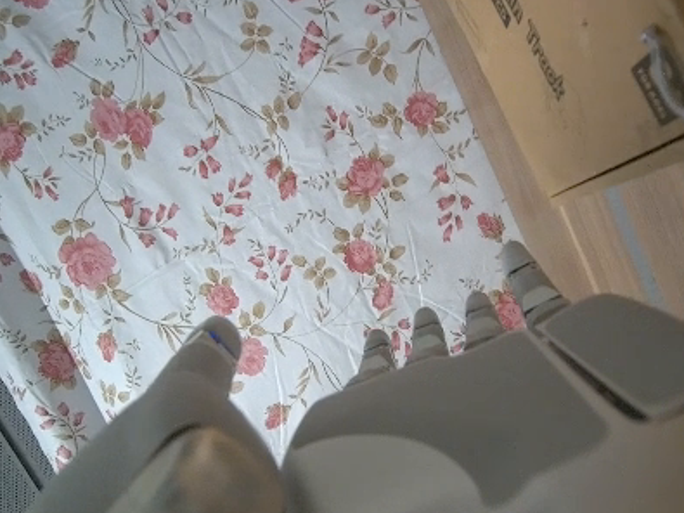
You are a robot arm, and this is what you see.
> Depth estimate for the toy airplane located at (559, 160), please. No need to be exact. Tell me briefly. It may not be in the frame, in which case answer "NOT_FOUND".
NOT_FOUND
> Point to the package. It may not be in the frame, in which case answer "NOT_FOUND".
(605, 47)
